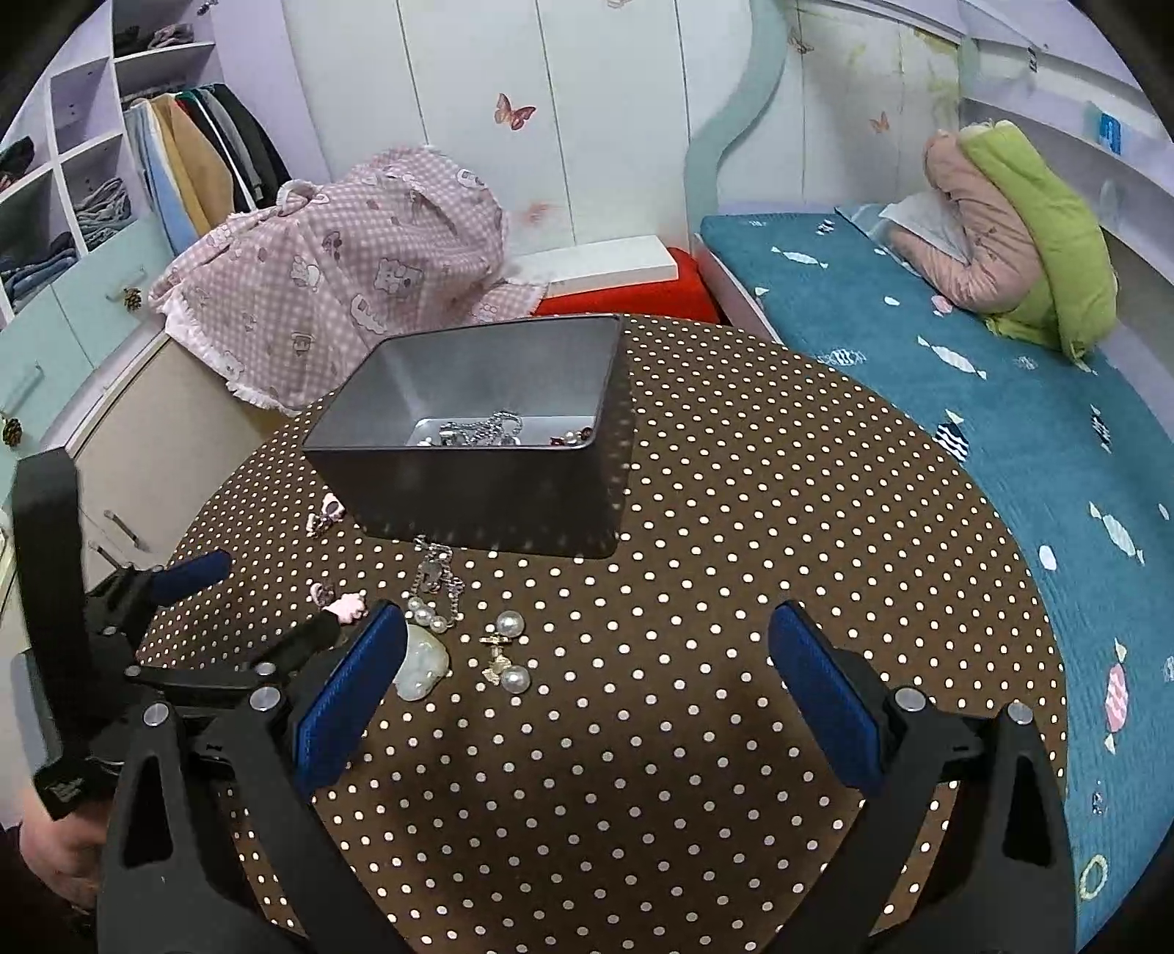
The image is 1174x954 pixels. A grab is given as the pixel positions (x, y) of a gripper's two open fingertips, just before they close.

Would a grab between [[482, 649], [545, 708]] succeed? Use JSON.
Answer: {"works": false, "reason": "slips"}

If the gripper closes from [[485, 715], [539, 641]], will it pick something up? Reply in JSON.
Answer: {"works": true}

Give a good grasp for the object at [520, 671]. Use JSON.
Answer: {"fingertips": [[486, 702], [536, 650]]}

